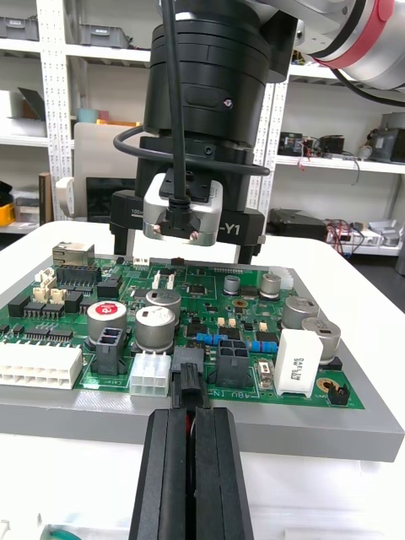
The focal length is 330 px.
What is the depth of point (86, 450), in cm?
12.7
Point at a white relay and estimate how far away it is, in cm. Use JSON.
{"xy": [294, 363], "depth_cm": 12.4}
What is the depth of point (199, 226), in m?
0.169
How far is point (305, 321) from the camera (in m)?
0.160
